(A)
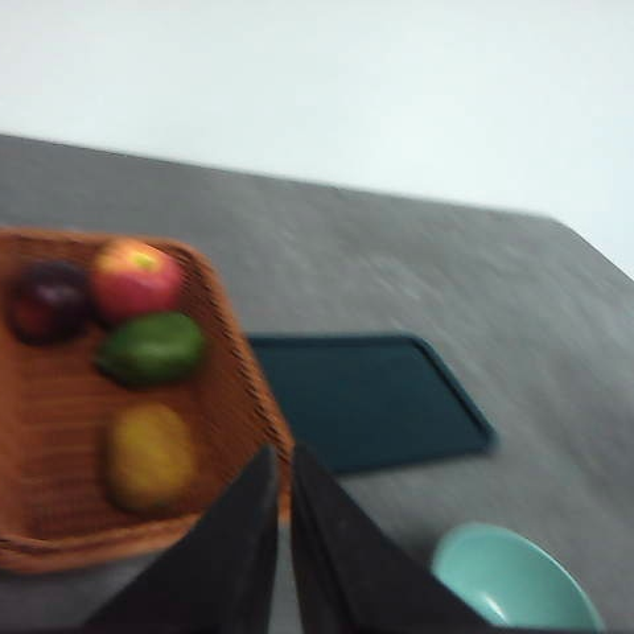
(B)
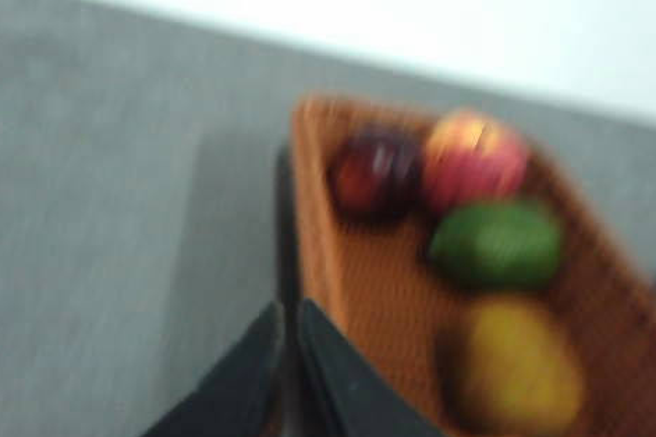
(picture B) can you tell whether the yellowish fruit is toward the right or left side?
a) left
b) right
b
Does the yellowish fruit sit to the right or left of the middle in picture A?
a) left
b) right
a
